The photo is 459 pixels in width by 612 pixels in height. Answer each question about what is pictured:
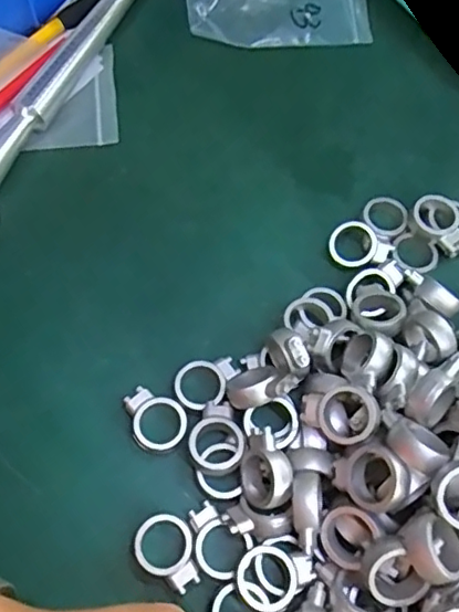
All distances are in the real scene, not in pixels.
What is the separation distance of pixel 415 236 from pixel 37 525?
0.806 ft

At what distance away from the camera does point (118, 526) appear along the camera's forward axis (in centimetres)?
28.6

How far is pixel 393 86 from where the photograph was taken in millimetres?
398

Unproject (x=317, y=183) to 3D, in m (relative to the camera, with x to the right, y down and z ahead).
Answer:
(0.052, -0.072, 0.366)

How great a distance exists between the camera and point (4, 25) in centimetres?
37.6

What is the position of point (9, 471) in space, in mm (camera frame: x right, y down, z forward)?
(-105, 79, 292)

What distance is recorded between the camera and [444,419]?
0.279 metres

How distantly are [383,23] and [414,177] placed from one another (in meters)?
0.122

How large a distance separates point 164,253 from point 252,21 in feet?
0.583

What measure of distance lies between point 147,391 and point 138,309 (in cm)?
4.7

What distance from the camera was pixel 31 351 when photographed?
31.4 cm

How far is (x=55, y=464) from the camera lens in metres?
0.294

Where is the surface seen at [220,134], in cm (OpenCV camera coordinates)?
(-0.6, -10.6, 38.1)

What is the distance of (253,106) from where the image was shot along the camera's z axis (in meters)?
0.389

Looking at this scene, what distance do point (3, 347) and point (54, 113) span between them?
0.150m

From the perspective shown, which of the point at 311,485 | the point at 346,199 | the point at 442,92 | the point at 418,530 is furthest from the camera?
the point at 442,92

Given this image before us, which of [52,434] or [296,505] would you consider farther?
[52,434]

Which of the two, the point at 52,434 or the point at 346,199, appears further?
the point at 346,199

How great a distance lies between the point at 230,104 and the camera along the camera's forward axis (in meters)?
0.390

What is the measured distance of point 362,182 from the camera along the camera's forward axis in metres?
0.367

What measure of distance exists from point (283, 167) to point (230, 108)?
54mm

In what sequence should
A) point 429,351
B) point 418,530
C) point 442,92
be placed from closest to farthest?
1. point 418,530
2. point 429,351
3. point 442,92

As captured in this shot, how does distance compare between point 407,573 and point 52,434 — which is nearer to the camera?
point 407,573
